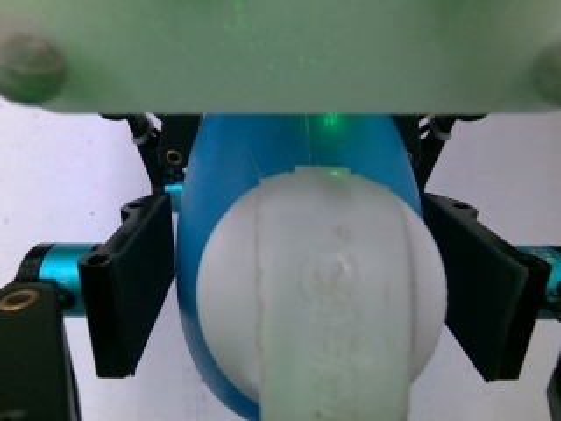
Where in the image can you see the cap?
[321,299]

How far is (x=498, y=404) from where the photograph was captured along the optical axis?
276 mm

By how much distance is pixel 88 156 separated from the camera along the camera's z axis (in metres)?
0.291

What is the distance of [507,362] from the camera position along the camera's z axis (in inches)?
3.03

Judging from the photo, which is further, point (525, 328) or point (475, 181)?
point (475, 181)

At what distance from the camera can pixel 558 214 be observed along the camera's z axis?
286 mm

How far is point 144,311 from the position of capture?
85 mm

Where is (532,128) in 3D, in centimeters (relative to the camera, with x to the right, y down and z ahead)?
(18.6, -6.0, 29.0)

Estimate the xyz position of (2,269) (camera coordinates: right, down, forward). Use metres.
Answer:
(-0.219, 0.046, 0.286)

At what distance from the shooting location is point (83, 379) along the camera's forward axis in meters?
0.279

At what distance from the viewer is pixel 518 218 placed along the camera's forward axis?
11.25 inches

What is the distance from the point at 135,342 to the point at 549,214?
307 mm

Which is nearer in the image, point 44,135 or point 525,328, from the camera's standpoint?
point 525,328

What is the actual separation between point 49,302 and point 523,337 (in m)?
0.088

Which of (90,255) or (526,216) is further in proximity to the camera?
(526,216)

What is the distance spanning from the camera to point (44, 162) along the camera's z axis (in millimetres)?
291

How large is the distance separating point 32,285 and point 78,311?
12mm
